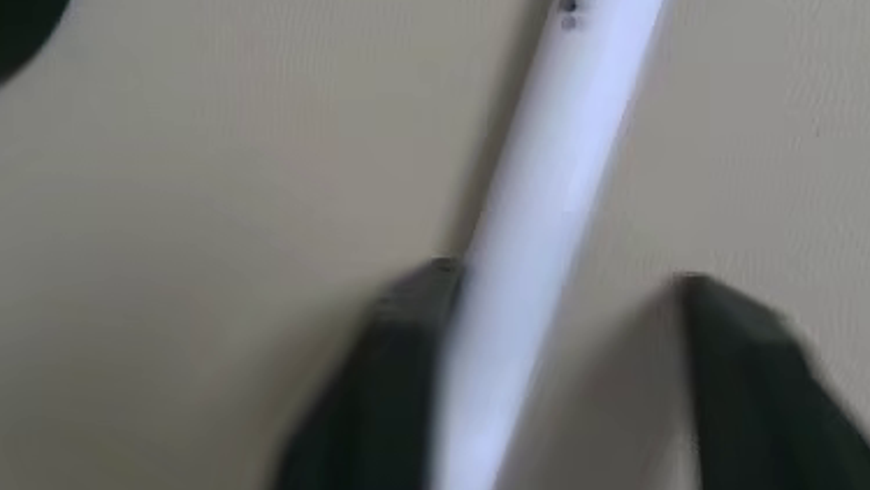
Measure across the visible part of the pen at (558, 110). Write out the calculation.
Actual size ≈ 1.4 cm
Endpoints: (521, 98), (618, 131)
Apparent size = √((618 − 521)² + (131 − 98)²) = 102 px
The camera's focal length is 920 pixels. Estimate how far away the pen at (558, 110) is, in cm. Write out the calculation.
Distance = focal length × actual size ÷ apparent size = 920 × 1.4 ÷ 102 = 12.6 cm
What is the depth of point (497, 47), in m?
0.14
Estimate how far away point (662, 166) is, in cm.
13.6
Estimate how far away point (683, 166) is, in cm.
13.5
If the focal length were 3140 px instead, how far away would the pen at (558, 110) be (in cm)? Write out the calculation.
Distance = focal length × actual size ÷ apparent size = 3140 × 1.4 ÷ 102 = 43.1 cm
